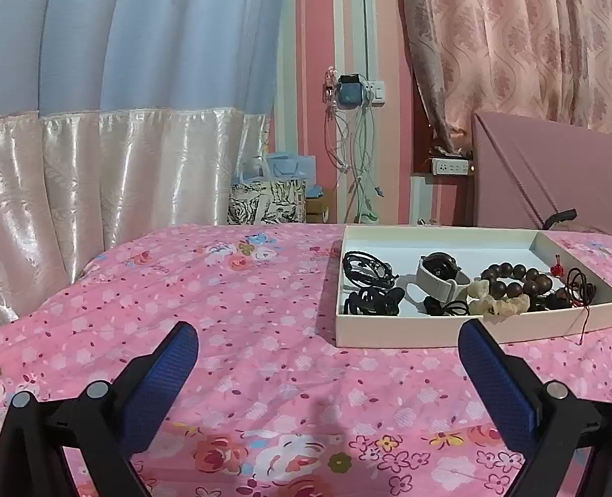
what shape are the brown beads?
round
Report the depth value at the spot at pixel (x=504, y=86). Report lengths in centimeters. No need to be exact.
About 94 cm.
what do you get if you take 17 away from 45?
28
In the actual world, the spot at pixel (x=504, y=86) is how far from the shallow white box @ (x=415, y=331) (centimeters)? No need to be exact.
About 120 cm.
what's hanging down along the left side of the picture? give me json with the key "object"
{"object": "curtain"}
Does the spot at pixel (x=550, y=160) fall at a range of less than 140 cm from the camera? Write 1 for yes and 0 for no.
1
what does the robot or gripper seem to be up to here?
picking up or sorting small accessories
